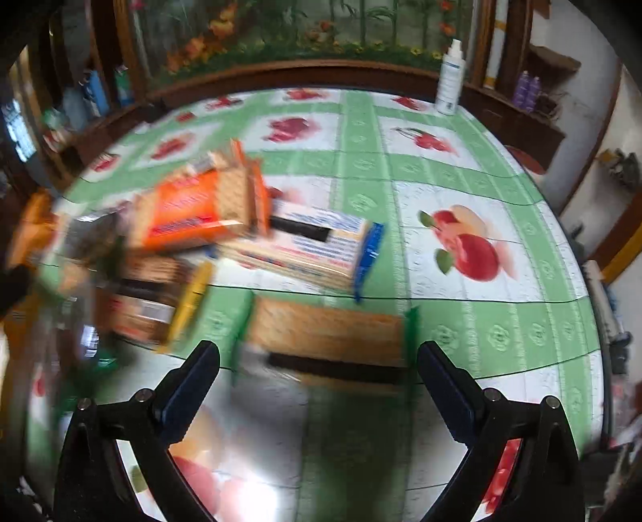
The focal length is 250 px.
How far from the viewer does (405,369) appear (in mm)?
133

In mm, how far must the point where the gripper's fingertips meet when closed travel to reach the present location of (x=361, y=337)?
29

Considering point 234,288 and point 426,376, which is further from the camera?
point 234,288

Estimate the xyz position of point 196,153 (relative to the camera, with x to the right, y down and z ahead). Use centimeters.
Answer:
(-17.0, -16.5, 28.9)

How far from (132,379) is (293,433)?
0.121 m

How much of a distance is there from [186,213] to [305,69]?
1076 millimetres

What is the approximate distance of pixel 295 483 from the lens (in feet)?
0.320

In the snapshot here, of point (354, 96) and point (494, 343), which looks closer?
point (494, 343)

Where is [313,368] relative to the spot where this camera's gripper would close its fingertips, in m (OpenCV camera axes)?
(-0.004, 0.019, 0.006)

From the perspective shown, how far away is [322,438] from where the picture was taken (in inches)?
4.47

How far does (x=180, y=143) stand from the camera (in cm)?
32.0

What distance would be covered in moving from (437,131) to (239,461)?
0.458 m

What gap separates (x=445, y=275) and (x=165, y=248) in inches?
8.17

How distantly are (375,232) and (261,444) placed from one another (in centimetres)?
15.8

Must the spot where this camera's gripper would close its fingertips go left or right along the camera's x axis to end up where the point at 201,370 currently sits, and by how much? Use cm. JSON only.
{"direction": "left", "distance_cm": 4.8}

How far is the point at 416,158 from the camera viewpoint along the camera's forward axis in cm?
26.1

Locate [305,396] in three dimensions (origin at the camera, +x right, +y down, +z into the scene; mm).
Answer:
(-7, 71, 128)

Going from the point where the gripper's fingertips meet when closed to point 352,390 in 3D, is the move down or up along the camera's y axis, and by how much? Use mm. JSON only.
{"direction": "down", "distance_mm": 31}

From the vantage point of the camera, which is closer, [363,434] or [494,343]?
[363,434]

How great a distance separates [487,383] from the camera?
12.1cm

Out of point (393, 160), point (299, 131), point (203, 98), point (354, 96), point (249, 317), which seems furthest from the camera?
point (203, 98)

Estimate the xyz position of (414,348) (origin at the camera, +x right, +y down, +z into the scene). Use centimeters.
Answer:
(6.0, 4.8, 14.0)

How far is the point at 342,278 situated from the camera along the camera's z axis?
0.152m

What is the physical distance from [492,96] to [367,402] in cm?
135.6

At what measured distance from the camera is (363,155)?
10.31 inches

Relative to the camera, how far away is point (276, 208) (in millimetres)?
183

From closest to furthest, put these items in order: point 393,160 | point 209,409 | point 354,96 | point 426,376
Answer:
point 426,376
point 209,409
point 393,160
point 354,96
